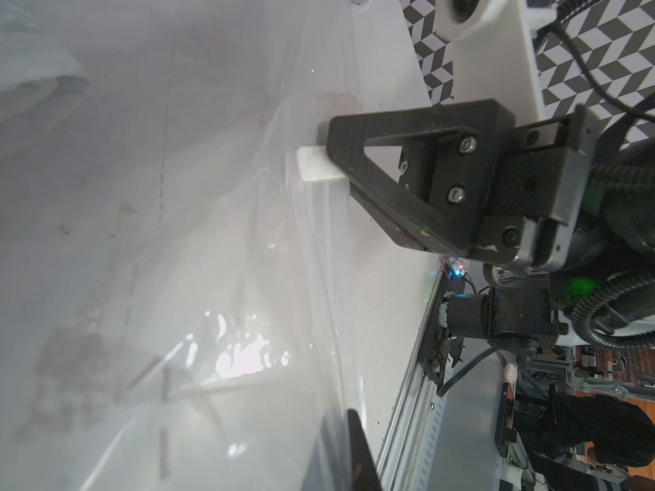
(1) Given 20 cm, is the spot at [42, 457] nearer the camera than that? True or false?
Solution: True
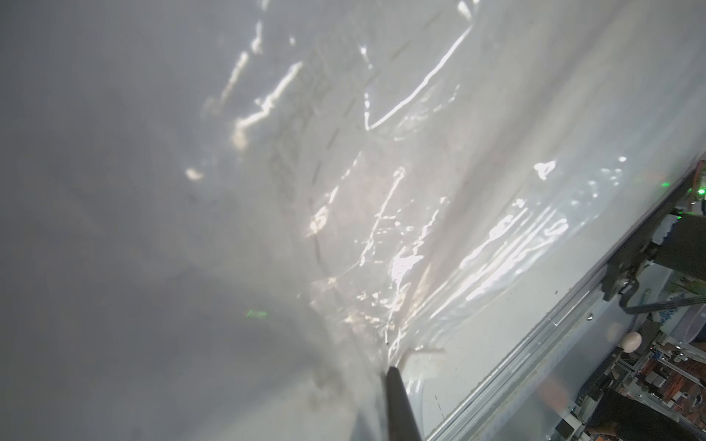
(2) Given 6 cm, is the spot at [510, 85] nearer the camera than that? True or false?
Solution: False
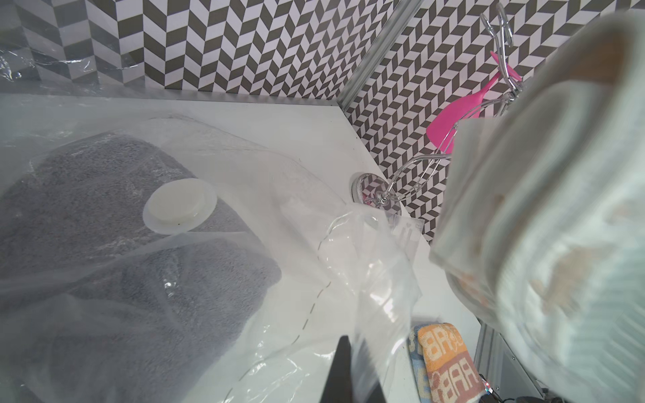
(3) Given 31 cm, is the spot at [379, 29] nearer the camera than that? True or false?
Solution: False
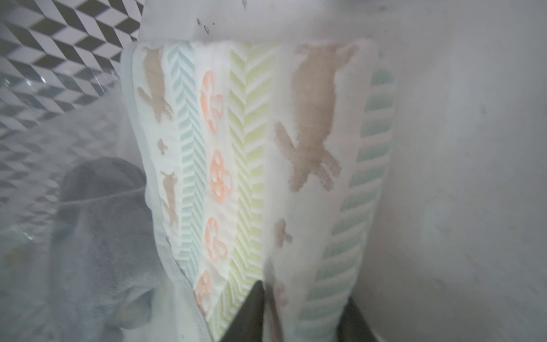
(4) Given 10 cm, is the spot at [479, 188] nearer the camera than that? True or false?
Solution: True
